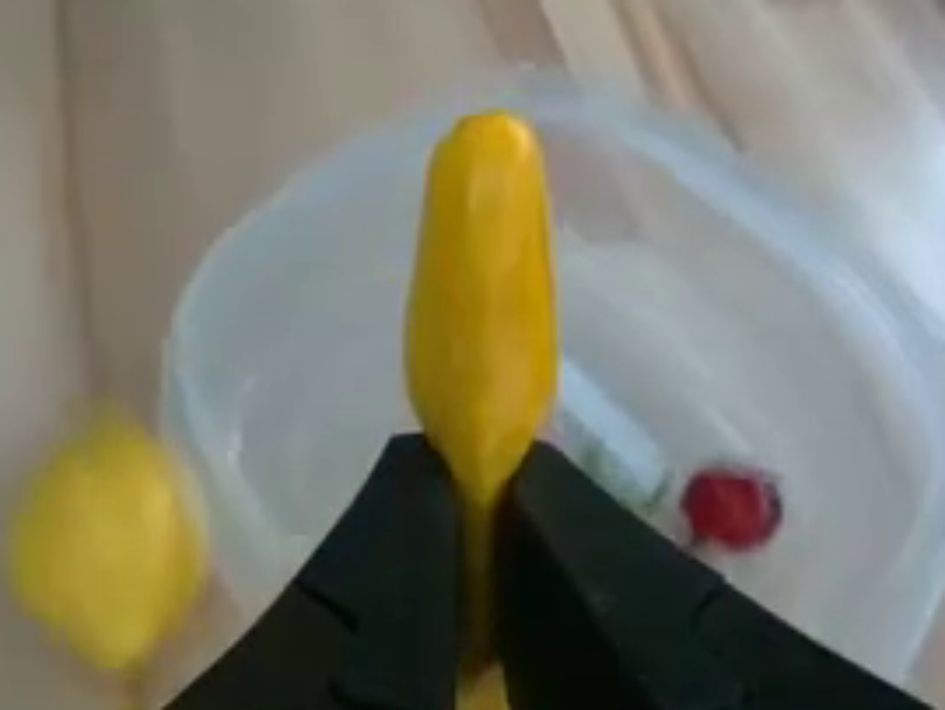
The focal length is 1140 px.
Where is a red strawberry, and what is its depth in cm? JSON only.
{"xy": [733, 505], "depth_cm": 27.2}
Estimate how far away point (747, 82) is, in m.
0.395
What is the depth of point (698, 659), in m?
0.065
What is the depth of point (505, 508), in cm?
9.3
